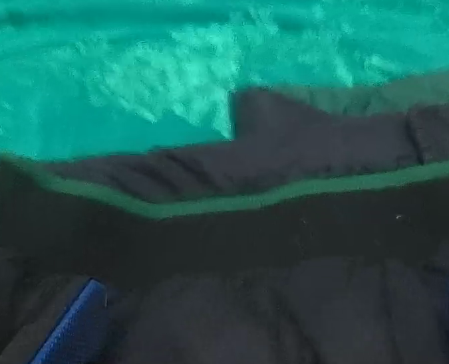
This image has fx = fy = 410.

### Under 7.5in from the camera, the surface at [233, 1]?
no

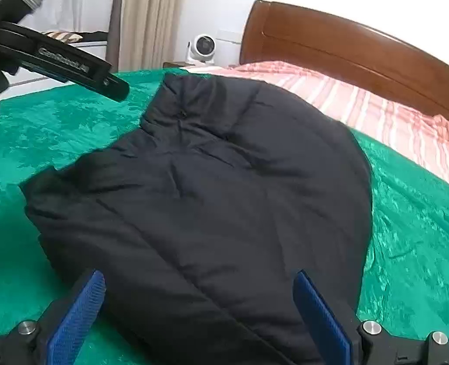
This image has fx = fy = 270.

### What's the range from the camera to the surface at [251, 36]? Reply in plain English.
I'd estimate 65.5in.

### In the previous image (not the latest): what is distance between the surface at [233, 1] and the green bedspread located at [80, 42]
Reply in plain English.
They're about 6.0in apart.

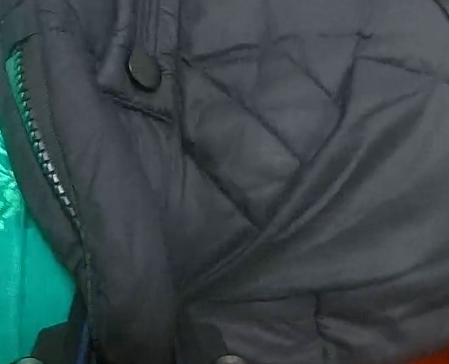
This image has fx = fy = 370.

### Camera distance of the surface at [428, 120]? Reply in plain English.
Roughly 6.0in.

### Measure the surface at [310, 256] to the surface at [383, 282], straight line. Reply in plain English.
Straight line: 1.4in.

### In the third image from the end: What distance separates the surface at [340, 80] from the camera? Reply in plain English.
Approximately 11.6in.

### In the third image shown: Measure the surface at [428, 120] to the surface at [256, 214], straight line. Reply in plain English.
3.9in or so.

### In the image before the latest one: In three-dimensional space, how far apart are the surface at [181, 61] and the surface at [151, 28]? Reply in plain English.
The distance is about 15.8in.

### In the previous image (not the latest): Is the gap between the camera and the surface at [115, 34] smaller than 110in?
yes

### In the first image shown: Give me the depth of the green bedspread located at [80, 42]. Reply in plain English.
It's 13.5in away.

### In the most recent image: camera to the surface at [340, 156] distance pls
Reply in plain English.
It's 5.1in away.

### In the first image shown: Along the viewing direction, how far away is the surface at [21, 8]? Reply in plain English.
I'd estimate 15.3in.

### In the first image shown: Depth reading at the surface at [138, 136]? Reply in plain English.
Roughly 10.3in.

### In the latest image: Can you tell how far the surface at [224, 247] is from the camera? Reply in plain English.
Close to 4.7in.

